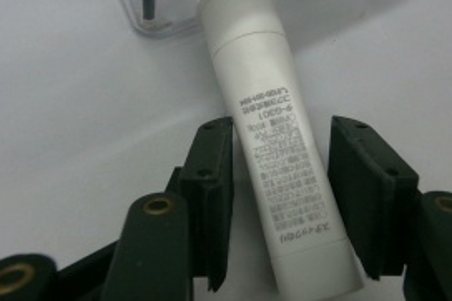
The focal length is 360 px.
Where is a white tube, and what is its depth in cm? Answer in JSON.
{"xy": [309, 248], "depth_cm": 8.7}
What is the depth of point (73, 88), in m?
0.119
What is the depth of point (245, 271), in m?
0.102
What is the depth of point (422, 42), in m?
0.134
